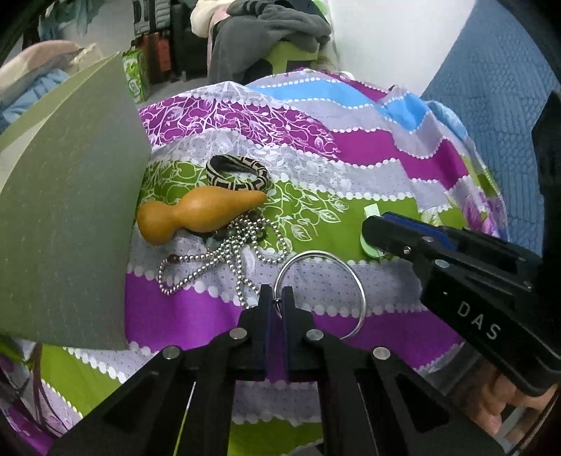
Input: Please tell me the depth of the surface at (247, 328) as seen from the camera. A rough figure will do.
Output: Estimated at 8 centimetres.
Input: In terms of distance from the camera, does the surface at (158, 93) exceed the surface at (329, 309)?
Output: Yes.
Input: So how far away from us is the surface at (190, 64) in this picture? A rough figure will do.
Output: It's about 101 centimetres away.
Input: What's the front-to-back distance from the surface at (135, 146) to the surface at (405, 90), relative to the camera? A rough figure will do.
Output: That's about 13 centimetres.
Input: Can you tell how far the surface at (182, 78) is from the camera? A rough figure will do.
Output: 111 centimetres, roughly.
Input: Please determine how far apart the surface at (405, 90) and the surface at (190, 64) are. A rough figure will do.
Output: That's roughly 139 centimetres.
